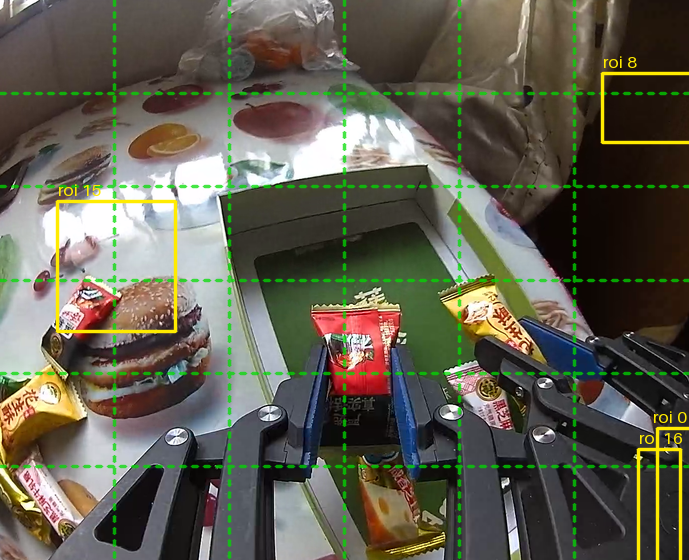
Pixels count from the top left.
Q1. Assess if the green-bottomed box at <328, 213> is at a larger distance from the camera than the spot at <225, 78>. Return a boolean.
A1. False

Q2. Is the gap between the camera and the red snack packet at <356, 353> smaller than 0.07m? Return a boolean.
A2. False

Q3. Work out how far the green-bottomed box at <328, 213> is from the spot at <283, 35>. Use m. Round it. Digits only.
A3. 0.28

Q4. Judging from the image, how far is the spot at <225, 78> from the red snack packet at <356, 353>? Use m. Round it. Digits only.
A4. 0.40

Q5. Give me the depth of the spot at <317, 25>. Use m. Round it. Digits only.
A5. 0.28

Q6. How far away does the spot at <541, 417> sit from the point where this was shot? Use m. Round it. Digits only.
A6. 0.09

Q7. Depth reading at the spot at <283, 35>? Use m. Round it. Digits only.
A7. 0.29

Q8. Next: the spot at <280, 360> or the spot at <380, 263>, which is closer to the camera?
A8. spot at <280, 360>

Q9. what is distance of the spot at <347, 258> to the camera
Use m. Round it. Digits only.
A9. 0.20

